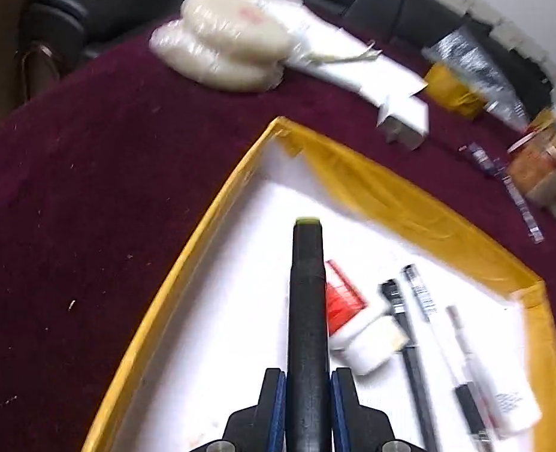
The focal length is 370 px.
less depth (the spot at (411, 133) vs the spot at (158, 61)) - The spot at (158, 61).
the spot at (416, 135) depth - 0.343 meters.
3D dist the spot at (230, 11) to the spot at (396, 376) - 0.312 meters.
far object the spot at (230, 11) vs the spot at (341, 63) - The spot at (341, 63).
